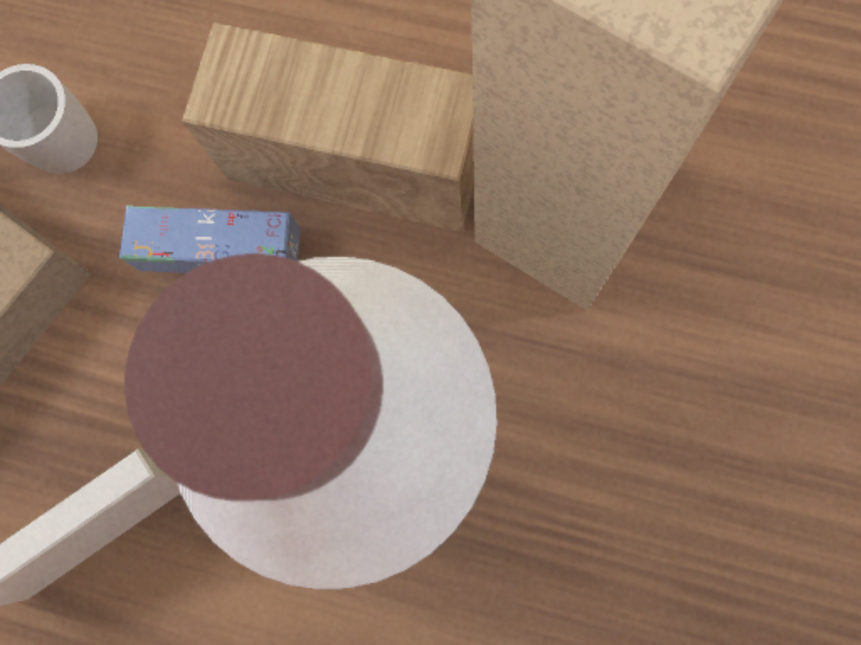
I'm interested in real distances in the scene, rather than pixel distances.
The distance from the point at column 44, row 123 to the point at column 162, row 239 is 7.2 cm.
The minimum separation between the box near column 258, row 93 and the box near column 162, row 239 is 1.2 cm.
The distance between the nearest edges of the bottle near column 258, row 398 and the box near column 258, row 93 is 4.9 cm.
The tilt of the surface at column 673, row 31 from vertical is 90°.
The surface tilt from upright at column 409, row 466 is 25°.
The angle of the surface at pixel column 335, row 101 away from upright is 90°.
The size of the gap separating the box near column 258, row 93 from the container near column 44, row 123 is 5.1 cm.
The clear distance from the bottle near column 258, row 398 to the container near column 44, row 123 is 12.6 cm.
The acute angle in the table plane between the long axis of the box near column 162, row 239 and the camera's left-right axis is 3°.
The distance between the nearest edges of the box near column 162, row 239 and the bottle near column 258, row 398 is 4.0 cm.
